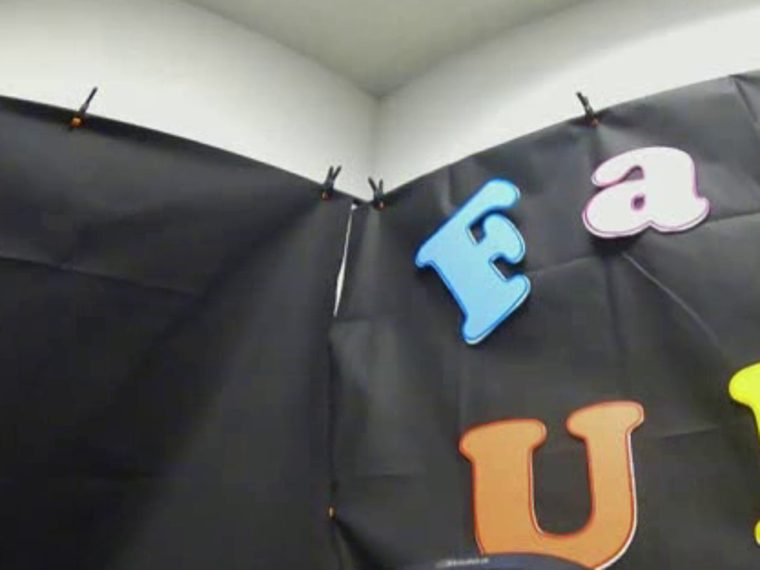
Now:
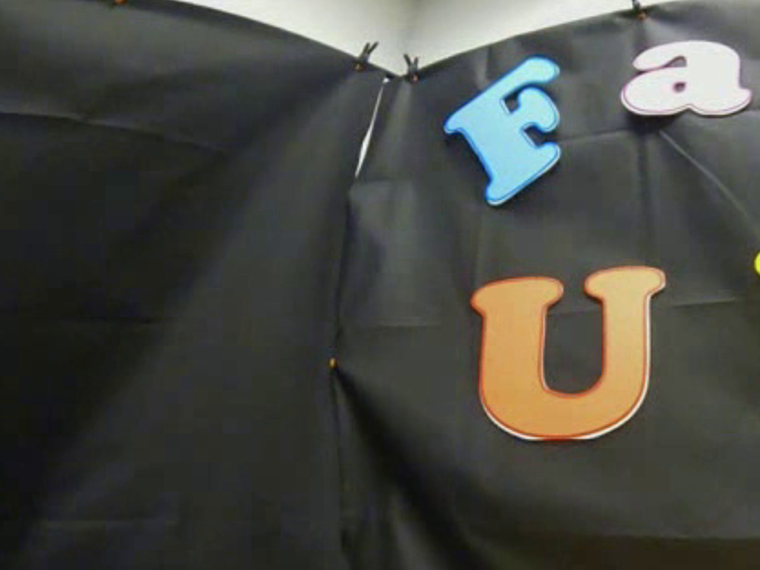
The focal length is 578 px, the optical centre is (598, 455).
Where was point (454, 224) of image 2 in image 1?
[435, 366]
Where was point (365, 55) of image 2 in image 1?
[329, 181]
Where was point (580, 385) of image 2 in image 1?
[571, 525]
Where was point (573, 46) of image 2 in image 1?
[531, 163]
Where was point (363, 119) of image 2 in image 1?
[335, 252]
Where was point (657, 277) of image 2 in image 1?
[635, 412]
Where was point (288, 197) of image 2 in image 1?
[270, 342]
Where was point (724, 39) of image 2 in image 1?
[677, 141]
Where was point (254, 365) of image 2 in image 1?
[255, 513]
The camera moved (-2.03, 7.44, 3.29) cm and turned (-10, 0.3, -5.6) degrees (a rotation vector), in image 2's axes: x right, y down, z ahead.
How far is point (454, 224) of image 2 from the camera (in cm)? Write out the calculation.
In image 1: (435, 366)
Lens distortion: too large to triangulate
Depth ≈ 93.7 cm
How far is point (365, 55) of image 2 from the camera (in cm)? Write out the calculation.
In image 1: (329, 181)
Lens distortion: too large to triangulate
Depth ≈ 92.7 cm
